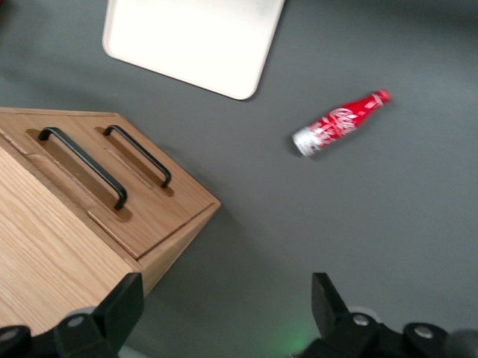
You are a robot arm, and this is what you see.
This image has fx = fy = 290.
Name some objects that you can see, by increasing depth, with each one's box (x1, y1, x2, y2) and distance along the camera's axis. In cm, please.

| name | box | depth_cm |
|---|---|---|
| wooden drawer cabinet | [0, 108, 220, 308] | 41.8 |
| red coca-cola bottle | [293, 89, 391, 157] | 54.0 |
| white tray | [103, 0, 285, 99] | 58.9 |

